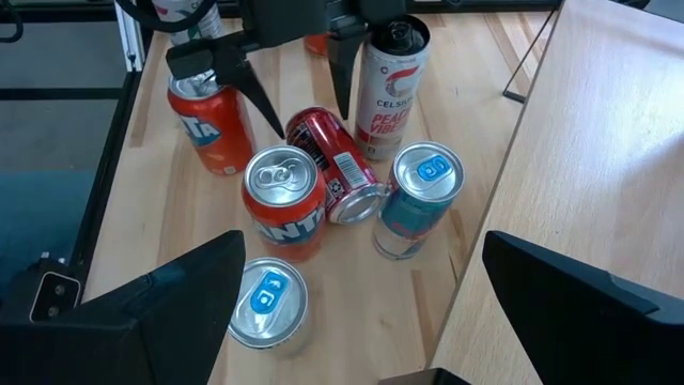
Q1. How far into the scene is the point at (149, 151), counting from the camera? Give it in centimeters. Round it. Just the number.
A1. 41

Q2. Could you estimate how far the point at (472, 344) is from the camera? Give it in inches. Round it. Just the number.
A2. 7

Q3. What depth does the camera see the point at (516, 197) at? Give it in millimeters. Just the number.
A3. 229

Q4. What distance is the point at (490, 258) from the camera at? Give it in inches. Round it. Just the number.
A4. 4

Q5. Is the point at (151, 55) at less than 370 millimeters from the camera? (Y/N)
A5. N.

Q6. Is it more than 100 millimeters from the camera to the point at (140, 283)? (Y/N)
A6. N.

